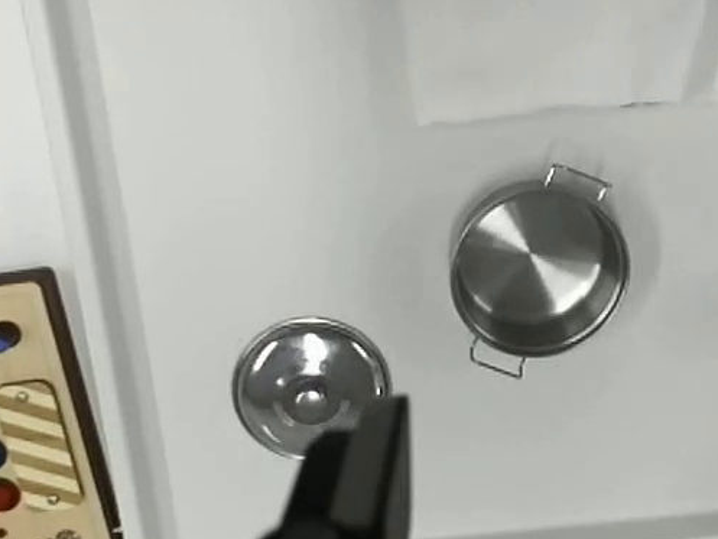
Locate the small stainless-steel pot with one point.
column 539, row 266
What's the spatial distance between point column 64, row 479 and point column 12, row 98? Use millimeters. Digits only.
217
